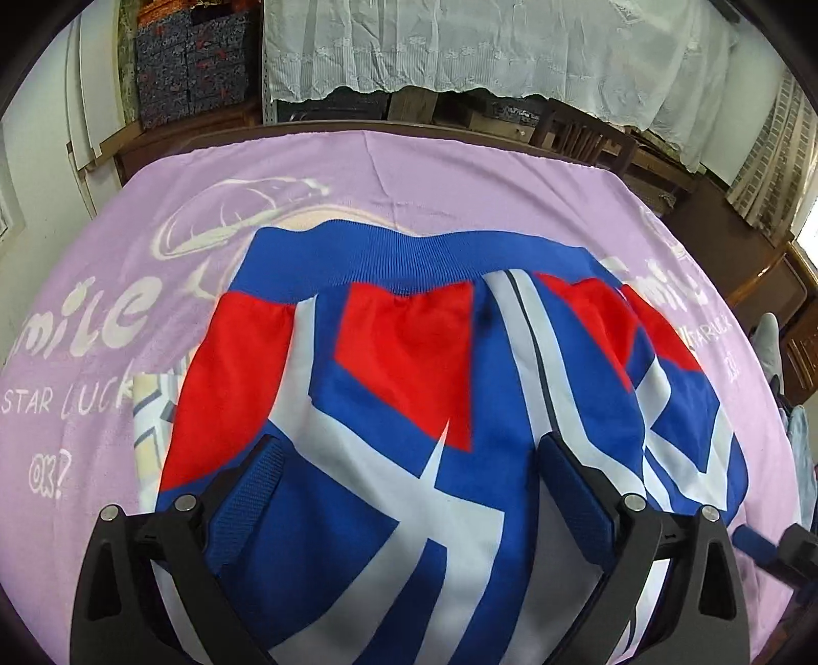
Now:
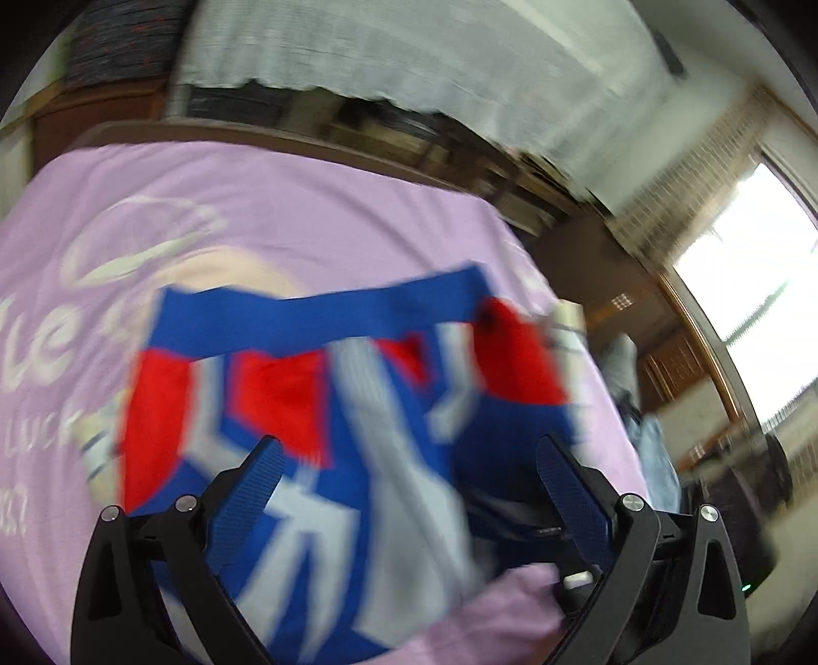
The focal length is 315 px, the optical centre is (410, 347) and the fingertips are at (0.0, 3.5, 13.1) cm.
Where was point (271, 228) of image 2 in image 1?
[388, 191]
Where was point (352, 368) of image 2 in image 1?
[502, 308]
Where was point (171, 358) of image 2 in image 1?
[258, 302]
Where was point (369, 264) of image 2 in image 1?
[506, 220]
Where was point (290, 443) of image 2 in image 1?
[409, 409]
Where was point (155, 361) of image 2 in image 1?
[236, 307]
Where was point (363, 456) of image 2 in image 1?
[517, 428]
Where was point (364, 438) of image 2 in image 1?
[520, 403]
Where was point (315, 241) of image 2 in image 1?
[441, 200]
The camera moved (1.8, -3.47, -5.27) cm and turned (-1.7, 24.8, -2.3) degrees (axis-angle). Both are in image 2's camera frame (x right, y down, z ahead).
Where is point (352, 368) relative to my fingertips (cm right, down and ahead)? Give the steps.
Same point in image 1: (502, 308)
Lens distortion: small
Without the rotation = (502, 308) rotated by (1.7, -24.8, 2.3) degrees = (365, 301)
Parallax in y = 301 - 368 = -67 px
Pixels from centre = 301 - 347 = -46 px
Depth = (focal length × move down - pixels from centre × move ahead) / parallax = (315 × (-3.47) - (-46) × (-5.27)) / (-67) = (-1093.05 - 242.42) / (-67) = -1335.47 / (-67) = 19.9 cm
Right of the camera = (x - centre x) × depth / focal length = (352 - 410) × 19.9 / 315 = -3.7 cm
Down from the camera = (y - centre y) × depth / focal length = (368 - 347) × 19.9 / 315 = 1.3 cm
From the fingertips = (right, down, depth) - fingertips = (-3.7, 1.3, 19.9) - (0.0, 3.5, 13.1) = (-3.7, -2.2, 6.8) cm
Between the fingers? no
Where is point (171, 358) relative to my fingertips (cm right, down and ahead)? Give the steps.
Same point in image 1: (258, 302)
Lens distortion: too large to triangulate
Depth ≈ 14.5 cm
Right of the camera ≈ -14.0 cm
Down from the camera ≈ 0.6 cm
From the fingertips = (right, down, depth) - fingertips = (-14.0, 0.6, 14.5) - (0.0, 3.5, 13.1) = (-14.0, -2.9, 1.4) cm
Between the fingers? no
